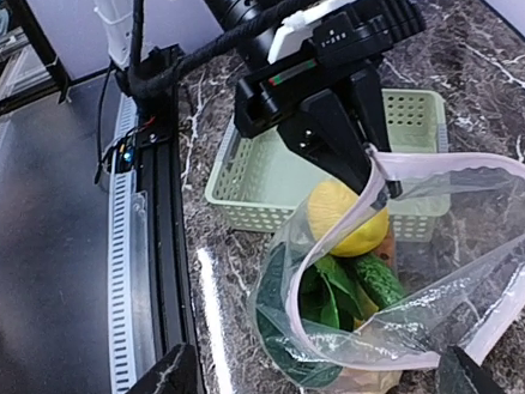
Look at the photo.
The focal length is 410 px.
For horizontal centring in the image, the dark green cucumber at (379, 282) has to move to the left.
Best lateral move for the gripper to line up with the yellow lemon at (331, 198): right.
